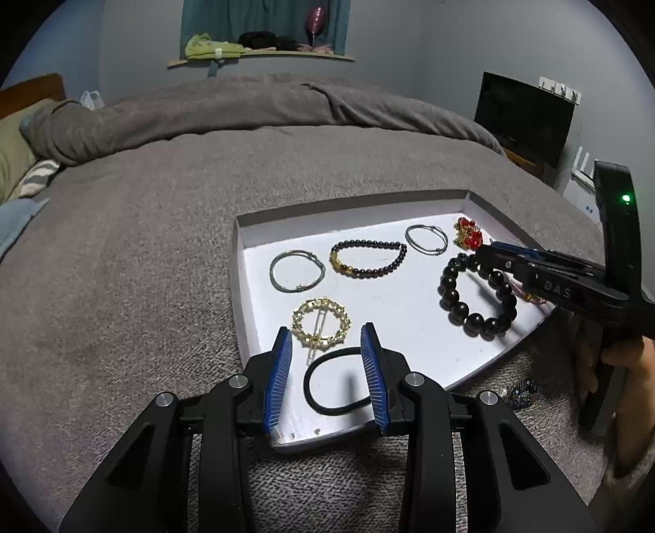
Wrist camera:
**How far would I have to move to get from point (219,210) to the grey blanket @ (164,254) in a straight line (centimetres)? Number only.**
8.9

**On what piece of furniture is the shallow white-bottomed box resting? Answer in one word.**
Bed

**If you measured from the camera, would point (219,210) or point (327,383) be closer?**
point (327,383)

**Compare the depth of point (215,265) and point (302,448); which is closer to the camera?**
point (302,448)

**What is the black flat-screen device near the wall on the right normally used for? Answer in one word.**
Viewing

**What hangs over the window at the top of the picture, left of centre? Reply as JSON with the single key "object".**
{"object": "curtain"}

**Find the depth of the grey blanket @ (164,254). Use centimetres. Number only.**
21.2

